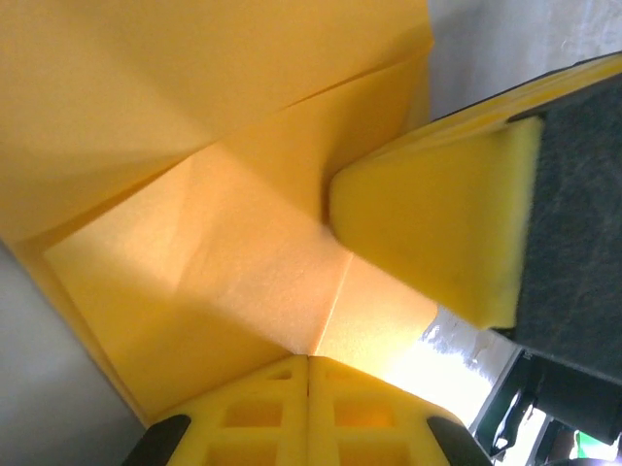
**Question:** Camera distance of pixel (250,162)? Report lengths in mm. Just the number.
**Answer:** 66

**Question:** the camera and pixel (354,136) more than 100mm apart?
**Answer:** no

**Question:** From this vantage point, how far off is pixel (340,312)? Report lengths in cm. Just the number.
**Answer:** 9.8

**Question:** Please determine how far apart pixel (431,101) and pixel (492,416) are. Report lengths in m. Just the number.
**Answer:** 0.266

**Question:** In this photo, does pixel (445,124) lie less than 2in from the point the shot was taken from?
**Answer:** no

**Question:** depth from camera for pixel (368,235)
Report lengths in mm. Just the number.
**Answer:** 76

